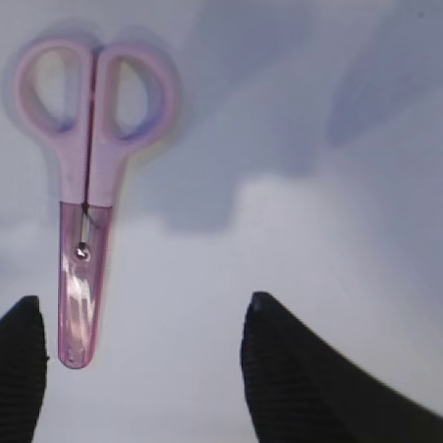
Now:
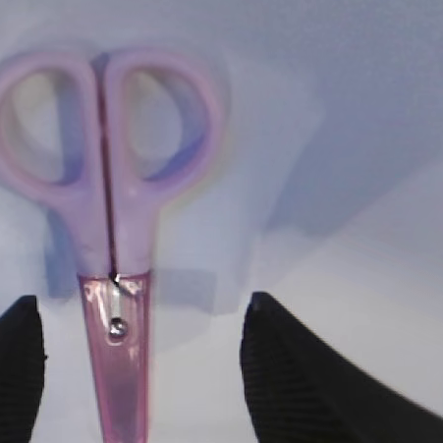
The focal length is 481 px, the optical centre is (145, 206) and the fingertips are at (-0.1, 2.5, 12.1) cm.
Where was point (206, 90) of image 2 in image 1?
[164, 76]
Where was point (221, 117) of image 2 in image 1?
[174, 98]
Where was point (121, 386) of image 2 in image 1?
[78, 299]
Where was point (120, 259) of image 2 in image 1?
[91, 192]
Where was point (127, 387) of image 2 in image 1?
[83, 301]
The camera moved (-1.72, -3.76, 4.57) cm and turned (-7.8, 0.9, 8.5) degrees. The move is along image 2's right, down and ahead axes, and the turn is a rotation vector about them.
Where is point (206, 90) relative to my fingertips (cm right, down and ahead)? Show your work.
Same point in image 1: (164, 76)
Lens distortion: small
With the camera's turn undone = (164, 76) rotated by (7.8, -0.9, -8.5) degrees = (132, 2)
Parallax in y = 2 - 90 = -88 px
Pixels from centre = 2 - 206 = -204 px
Depth = (focal length * move down - pixels from centre * move ahead) / parallax = (481 * (-3.76) - (-204) * 4.57) / (-88) = (-1808.56 - (-932.28)) / (-88) = -876.28 / (-88) = 10.0 cm
Right of the camera = (x - centre x) * depth / focal length = (206 - 145) * 10.0 / 481 = 1.3 cm
Down from the camera = (y - centre y) * depth / focal length = (90 - 206) * 10.0 / 481 = -2.4 cm
From the fingertips = (right, down, depth) - fingertips = (1.3, -2.4, 10.0) - (-0.1, 2.5, 12.1) = (1.4, -4.9, -2.1) cm
Would closing now pinch that exact spot? no
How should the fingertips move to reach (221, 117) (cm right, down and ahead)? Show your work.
Same point in image 1: (174, 98)
Lens distortion: small
With the camera's turn undone = (174, 98) rotated by (7.8, -0.9, -8.5) degrees = (146, 24)
Parallax in y = 24 - 117 = -93 px
Pixels from centre = 24 - 206 = -182 px
Depth = (focal length * move down - pixels from centre * move ahead) / parallax = (481 * (-3.76) - (-182) * 4.57) / (-93) = (-1808.56 - (-831.74)) / (-93) = -976.82 / (-93) = 10.5 cm
Right of the camera = (x - centre x) * depth / focal length = (221 - 145) * 10.5 / 481 = 1.7 cm
Down from the camera = (y - centre y) * depth / focal length = (117 - 206) * 10.5 / 481 = -1.9 cm
From the fingertips = (right, down, depth) - fingertips = (1.7, -1.9, 10.5) - (-0.1, 2.5, 12.1) = (1.8, -4.4, -1.6) cm
Would closing now pinch that exact spot? no
